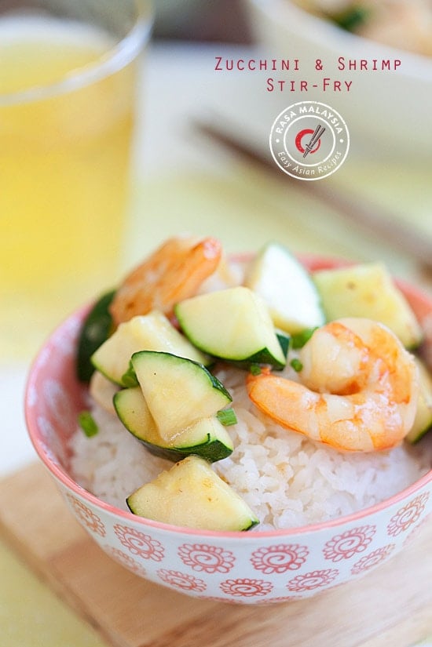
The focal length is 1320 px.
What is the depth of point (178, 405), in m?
0.35
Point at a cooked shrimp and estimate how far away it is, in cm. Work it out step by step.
Pixel: (345, 388)
Endpoints: (250, 398), (417, 380)
Size in the image = √((417 - 250)² + (398 - 380)²) = 168 px
True size ≈ 4.7 cm
Distance = focal length × true size / size in the image = 1320 × 4.7 / 168 = 36.9 cm
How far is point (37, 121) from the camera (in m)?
0.48
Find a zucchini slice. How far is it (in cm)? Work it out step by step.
Pixel: (192, 499)
Endpoints: (136, 490), (255, 515)
Size in the image = √((255 - 136)² + (515 - 490)²) = 122 px
True size ≈ 3.2 cm
Distance = focal length × true size / size in the image = 1320 × 3.2 / 122 = 34.6 cm
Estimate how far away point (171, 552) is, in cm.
34.4
